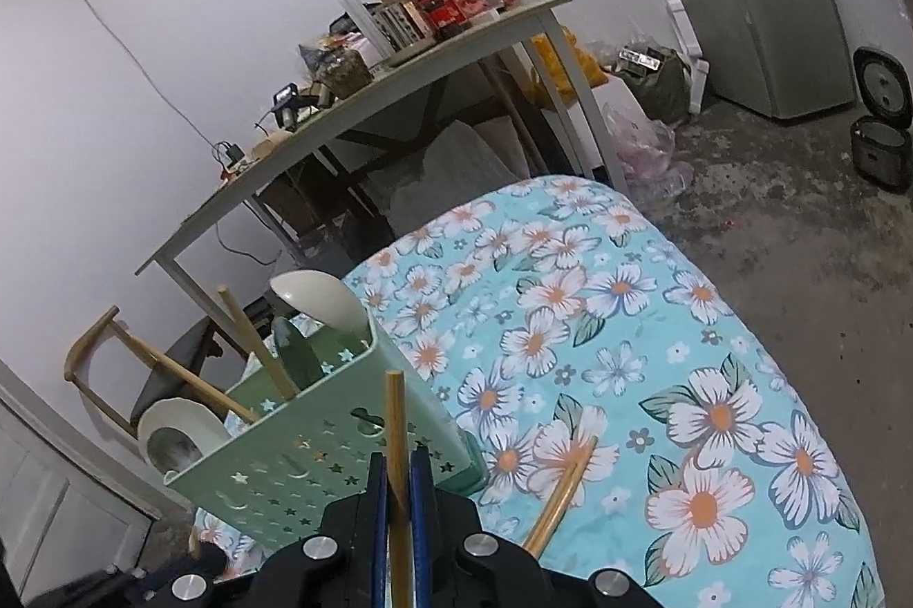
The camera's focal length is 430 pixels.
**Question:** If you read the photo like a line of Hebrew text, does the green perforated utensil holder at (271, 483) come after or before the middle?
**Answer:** After.

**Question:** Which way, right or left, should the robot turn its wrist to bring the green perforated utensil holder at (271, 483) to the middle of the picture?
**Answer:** Left.

